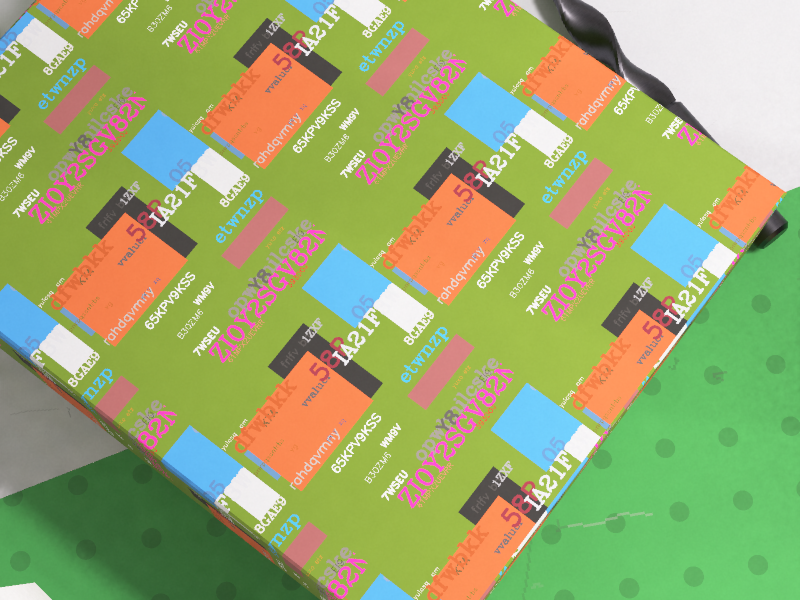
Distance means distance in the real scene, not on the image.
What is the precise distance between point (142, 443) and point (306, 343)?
5.3 cm

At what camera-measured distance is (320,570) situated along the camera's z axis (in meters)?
0.453

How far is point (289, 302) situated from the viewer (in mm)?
473

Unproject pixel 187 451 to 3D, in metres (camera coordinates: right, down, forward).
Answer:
(-0.058, 0.042, 0.462)

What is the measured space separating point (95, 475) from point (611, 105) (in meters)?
0.192

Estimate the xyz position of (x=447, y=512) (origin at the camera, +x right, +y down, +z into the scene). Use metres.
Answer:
(0.013, 0.058, 0.458)

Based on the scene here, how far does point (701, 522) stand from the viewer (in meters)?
0.514

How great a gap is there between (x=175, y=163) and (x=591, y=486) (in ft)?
0.524

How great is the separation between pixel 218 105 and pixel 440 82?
65 millimetres

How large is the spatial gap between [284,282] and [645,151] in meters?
0.111

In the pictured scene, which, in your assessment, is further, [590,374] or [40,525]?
[40,525]

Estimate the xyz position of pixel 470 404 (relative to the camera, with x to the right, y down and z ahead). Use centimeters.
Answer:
(2.0, 2.9, 46.6)

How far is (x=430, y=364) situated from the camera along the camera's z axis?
0.469 meters

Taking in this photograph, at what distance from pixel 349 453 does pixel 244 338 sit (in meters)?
0.044

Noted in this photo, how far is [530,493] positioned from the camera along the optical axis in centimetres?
45.9

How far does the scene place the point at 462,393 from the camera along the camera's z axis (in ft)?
1.531

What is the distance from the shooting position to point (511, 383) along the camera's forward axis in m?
0.468

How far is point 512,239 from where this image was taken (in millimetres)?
479

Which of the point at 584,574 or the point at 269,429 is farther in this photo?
the point at 584,574

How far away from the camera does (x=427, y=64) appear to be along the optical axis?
49.3cm
